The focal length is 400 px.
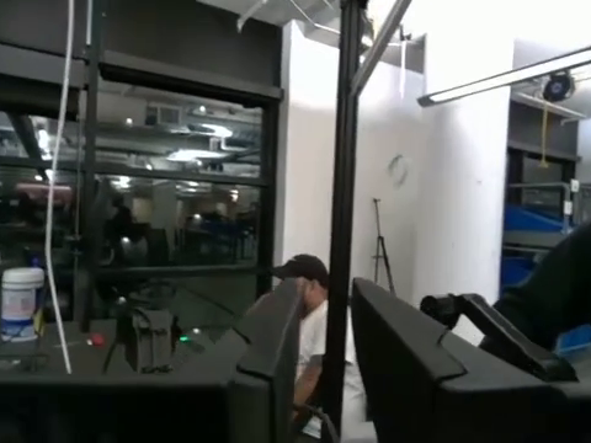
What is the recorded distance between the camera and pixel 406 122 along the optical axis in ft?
12.153

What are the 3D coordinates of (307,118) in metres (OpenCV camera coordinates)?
(0.107, -0.980, 3.827)

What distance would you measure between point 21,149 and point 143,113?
1091 mm

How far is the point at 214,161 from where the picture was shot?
4.138 meters

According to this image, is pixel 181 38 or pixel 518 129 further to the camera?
pixel 518 129

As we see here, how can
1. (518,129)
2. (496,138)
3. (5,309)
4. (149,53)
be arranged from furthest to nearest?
(518,129), (149,53), (496,138), (5,309)

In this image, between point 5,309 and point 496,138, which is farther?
point 496,138

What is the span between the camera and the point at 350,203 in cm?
80.8

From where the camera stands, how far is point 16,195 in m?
3.217

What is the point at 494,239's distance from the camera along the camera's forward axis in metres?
3.271

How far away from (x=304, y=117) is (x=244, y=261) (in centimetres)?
166.9

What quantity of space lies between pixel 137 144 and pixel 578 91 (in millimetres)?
5076

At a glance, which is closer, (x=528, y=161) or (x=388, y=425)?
(x=388, y=425)

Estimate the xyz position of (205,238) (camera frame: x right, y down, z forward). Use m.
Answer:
(-0.955, 0.175, 4.159)

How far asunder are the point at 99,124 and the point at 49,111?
0.408 m

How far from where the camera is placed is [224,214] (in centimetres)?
425.7

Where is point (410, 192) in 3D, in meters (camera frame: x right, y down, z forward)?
(1.053, -0.265, 3.716)

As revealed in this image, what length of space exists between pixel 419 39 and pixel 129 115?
277.0 centimetres

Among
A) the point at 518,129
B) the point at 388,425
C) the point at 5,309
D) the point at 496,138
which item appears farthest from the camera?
the point at 518,129

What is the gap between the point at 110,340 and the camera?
1293mm

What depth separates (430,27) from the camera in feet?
10.939

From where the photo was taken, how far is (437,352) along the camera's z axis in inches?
2.56

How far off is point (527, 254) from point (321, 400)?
3.450 m
